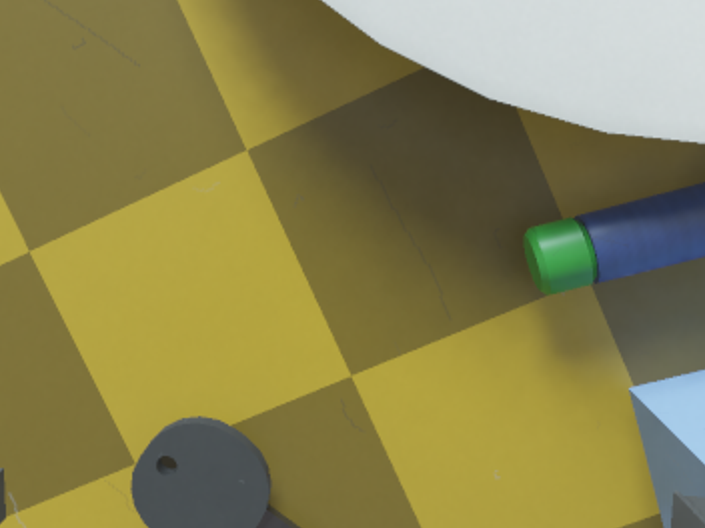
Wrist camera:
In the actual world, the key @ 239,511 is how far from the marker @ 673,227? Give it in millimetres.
around 89 millimetres
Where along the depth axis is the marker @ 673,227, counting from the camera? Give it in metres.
around 0.115 metres
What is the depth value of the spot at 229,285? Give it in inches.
around 5.1 inches
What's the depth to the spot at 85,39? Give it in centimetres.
around 12.2 centimetres
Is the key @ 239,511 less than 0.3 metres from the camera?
yep
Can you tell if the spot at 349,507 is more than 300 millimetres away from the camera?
nope
